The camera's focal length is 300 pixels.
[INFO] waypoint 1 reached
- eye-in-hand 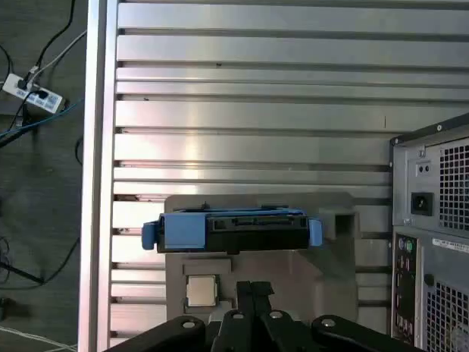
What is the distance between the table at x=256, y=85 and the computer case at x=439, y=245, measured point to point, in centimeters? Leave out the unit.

25.5

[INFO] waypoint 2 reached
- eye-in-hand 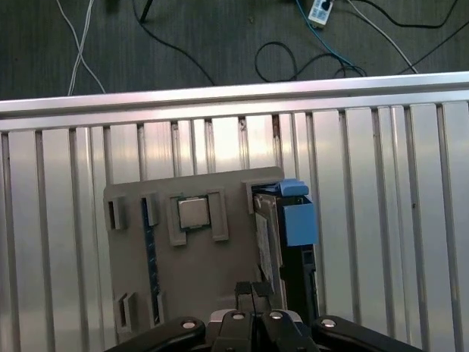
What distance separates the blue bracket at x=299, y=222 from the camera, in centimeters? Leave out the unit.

19.5

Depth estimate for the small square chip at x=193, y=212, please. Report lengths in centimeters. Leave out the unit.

33.3

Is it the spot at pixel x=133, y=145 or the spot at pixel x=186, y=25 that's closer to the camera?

spot at pixel x=133, y=145

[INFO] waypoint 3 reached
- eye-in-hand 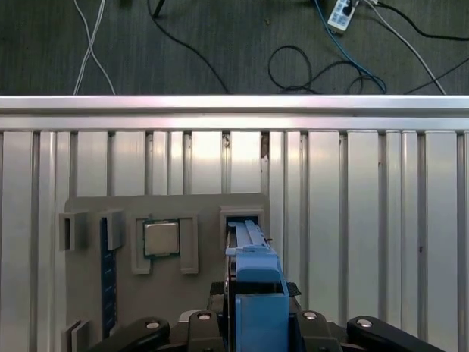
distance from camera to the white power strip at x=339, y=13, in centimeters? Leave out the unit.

114.4

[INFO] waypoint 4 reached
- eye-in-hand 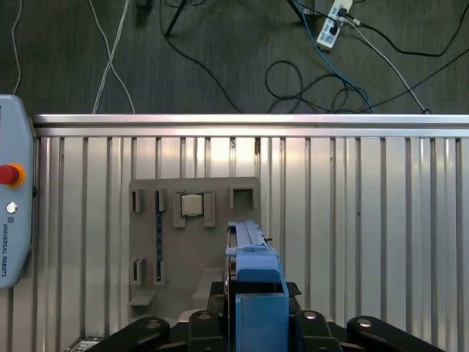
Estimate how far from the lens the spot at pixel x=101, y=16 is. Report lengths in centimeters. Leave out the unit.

136.9

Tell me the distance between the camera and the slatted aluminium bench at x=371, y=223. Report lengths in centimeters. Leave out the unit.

47.8

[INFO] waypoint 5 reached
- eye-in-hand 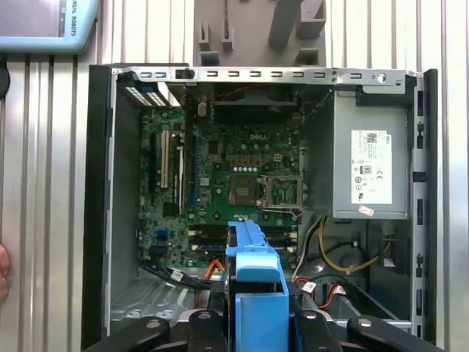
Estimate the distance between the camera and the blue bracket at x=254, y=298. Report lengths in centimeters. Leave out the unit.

11.9

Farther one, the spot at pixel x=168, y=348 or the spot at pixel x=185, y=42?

spot at pixel x=185, y=42

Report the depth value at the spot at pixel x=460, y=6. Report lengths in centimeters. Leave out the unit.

48.8

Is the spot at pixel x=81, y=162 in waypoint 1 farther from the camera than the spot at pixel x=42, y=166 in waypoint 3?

yes

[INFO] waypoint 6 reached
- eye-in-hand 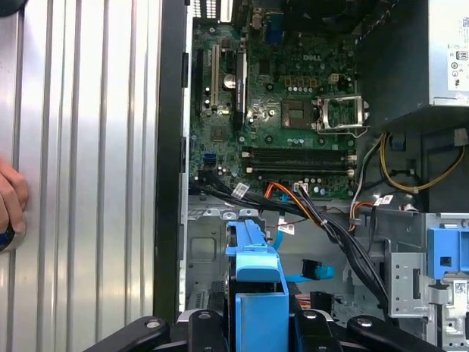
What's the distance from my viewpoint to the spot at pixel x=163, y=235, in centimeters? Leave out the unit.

25.3

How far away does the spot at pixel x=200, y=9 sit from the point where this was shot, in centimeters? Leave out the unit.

39.6

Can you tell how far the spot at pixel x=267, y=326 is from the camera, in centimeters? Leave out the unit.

11.2

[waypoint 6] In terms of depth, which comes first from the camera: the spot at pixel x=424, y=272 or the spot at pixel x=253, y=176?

spot at pixel x=424, y=272

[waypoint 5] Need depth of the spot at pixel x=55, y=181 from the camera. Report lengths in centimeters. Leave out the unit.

48.4

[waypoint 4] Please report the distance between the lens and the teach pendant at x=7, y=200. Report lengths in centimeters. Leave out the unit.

44.9

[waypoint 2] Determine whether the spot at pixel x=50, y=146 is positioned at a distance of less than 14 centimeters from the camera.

no

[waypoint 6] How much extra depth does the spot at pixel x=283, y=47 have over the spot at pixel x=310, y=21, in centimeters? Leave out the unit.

6.6

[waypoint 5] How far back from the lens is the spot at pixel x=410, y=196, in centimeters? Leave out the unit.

31.3

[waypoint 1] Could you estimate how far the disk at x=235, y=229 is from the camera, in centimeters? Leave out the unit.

19.9

